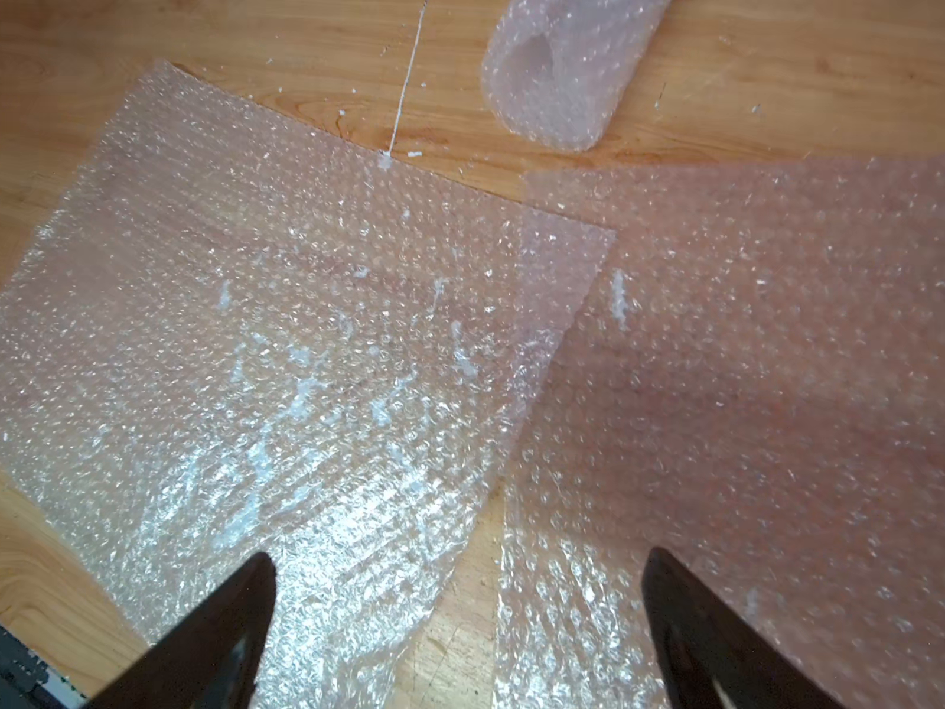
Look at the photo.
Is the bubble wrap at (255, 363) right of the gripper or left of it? left
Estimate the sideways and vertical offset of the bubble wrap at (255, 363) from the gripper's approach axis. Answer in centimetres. left by 13.3 cm, down by 3.4 cm
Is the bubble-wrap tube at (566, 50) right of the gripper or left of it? right
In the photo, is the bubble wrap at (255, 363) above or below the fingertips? above
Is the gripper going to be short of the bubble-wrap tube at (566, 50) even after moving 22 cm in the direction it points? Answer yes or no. no
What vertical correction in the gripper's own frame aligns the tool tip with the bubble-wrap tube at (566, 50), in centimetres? up by 12.2 cm
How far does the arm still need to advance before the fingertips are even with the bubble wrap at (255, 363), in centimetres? 15.7 cm
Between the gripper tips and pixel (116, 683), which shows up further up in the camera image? the gripper tips
